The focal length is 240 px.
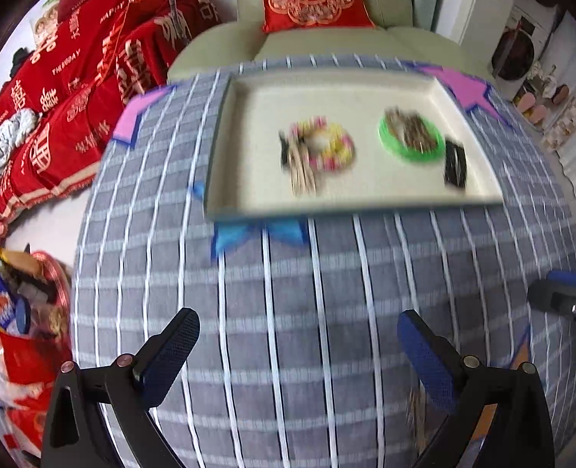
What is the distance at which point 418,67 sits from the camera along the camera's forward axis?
29.9cm

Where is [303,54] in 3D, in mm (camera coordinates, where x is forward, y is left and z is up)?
(494, -35, 475)

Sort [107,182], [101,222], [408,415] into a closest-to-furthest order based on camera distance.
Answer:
[408,415]
[101,222]
[107,182]

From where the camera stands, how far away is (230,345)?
0.552 ft

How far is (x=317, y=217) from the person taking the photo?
0.632ft

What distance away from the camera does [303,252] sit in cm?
19.2

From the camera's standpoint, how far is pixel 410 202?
0.541ft

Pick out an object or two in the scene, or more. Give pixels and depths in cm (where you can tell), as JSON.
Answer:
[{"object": "green bangle", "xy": [411, 139]}, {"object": "grey checked cloth", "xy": [294, 306], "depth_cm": 17.6}, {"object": "cream tray", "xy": [252, 172], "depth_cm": 22.3}]

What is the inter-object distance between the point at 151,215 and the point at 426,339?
25.2cm

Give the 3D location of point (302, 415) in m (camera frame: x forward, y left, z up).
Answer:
(0.143, -0.010, -0.139)

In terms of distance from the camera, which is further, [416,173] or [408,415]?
[416,173]

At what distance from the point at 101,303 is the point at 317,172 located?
263 millimetres

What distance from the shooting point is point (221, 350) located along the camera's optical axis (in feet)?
0.547

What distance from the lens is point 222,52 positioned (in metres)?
0.481

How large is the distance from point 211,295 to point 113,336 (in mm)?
125

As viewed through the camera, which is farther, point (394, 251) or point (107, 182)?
point (107, 182)

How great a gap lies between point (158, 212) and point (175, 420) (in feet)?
0.667

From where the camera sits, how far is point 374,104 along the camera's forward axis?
0.253 metres
